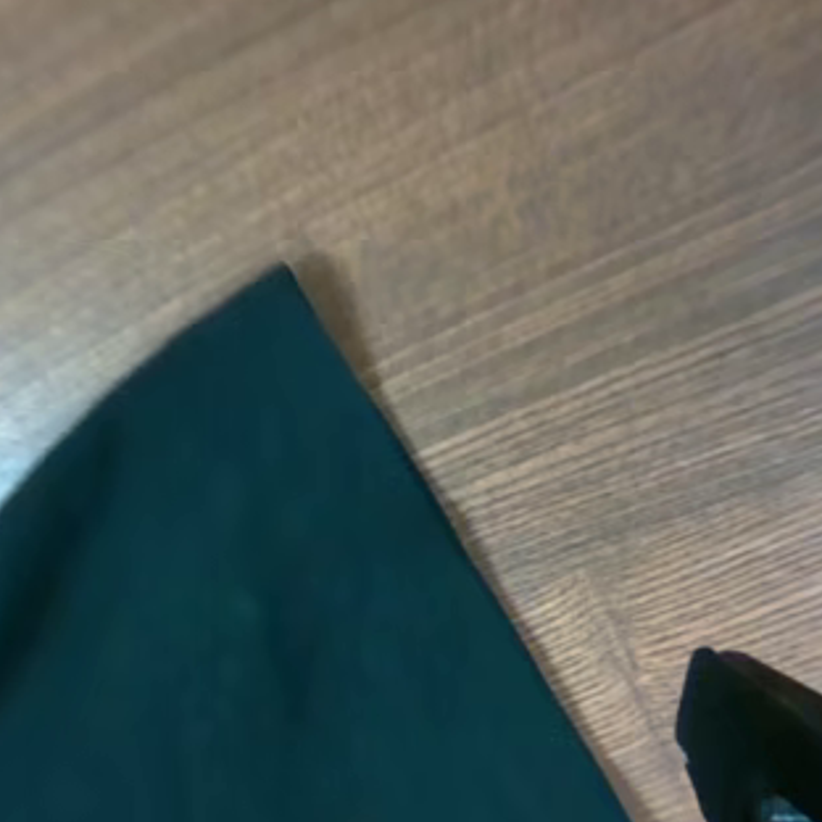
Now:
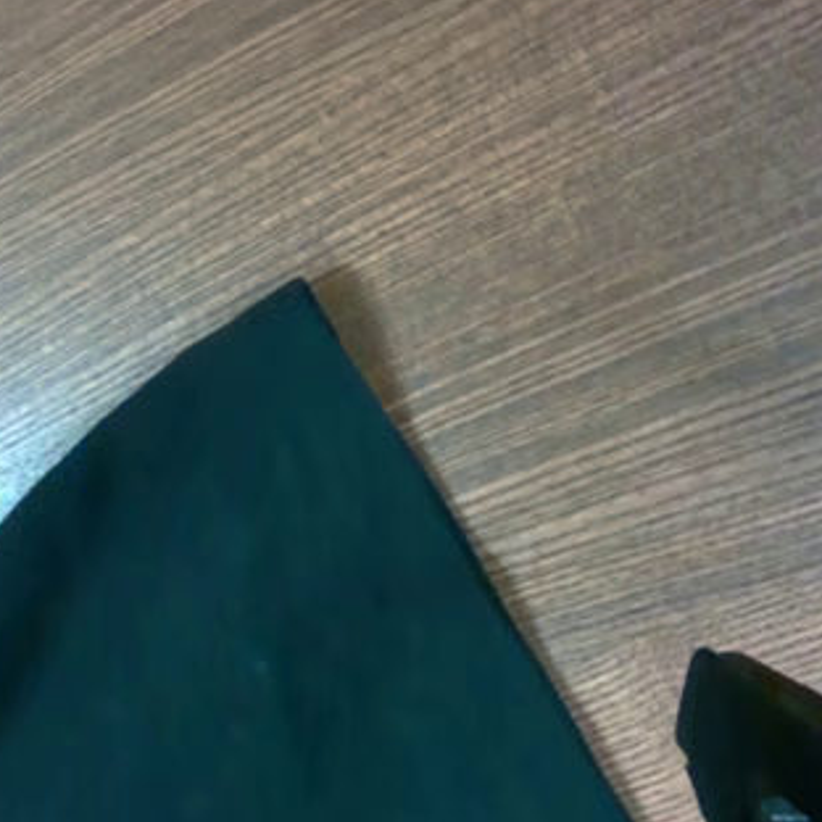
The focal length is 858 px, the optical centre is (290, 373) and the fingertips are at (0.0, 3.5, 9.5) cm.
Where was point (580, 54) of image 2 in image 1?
[520, 66]
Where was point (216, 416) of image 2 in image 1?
[209, 388]
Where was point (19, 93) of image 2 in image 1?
[30, 104]
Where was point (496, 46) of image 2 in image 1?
[448, 61]
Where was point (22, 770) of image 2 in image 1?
[32, 716]
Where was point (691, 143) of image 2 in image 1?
[614, 143]
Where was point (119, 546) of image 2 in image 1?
[122, 507]
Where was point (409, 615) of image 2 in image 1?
[380, 560]
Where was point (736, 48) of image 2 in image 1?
[650, 63]
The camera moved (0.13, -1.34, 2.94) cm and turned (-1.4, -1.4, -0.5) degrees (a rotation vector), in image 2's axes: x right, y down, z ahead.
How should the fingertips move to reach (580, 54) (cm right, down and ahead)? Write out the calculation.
Same point in image 1: (520, 66)
Lens distortion: small
With the camera's turn undone = (520, 66) rotated by (1.4, 1.4, 0.5) degrees = (548, 42)
Shift in x = 548 - 580 = -32 px
Pixels from centre = 548 - 290 = 258 px
Depth = (focal length * move right - pixels from centre * move ahead) / shift = (858 * 0.13 - 258 * 2.94) / (-32) = (111.54 - 758.52) / (-32) = -646.98 / (-32) = 20.2 cm
Right of the camera = (x - centre x) * depth / focal length = (580 - 290) * 20.2 / 858 = 6.8 cm
Down from the camera = (y - centre y) * depth / focal length = (54 - 373) * 20.2 / 858 = -7.5 cm
From the fingertips = (right, down, depth) - fingertips = (6.8, -7.5, 20.2) - (0.0, 3.5, 9.5) = (6.8, -11.0, 10.7) cm
Between the fingers? no
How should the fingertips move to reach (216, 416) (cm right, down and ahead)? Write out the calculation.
Same point in image 1: (209, 388)
Lens distortion: small
With the camera's turn undone = (209, 388) rotated by (1.4, 1.4, 0.5) degrees = (230, 366)
Shift in y = 366 - 416 = -50 px
Pixels from centre = 366 - 373 = -7 px
Depth = (focal length * move down - pixels from centre * move ahead) / shift = (858 * (-1.34) - (-7) * 2.94) / (-50) = (-1149.72 - (-20.58)) / (-50) = -1129.14 / (-50) = 22.6 cm
Right of the camera = (x - centre x) * depth / focal length = (216 - 290) * 22.6 / 858 = -1.9 cm
Down from the camera = (y - centre y) * depth / focal length = (416 - 373) * 22.6 / 858 = 1.1 cm
From the fingertips = (right, down, depth) - fingertips = (-1.9, 1.1, 22.6) - (0.0, 3.5, 9.5) = (-1.9, -2.4, 13.1) cm
Between the fingers? no
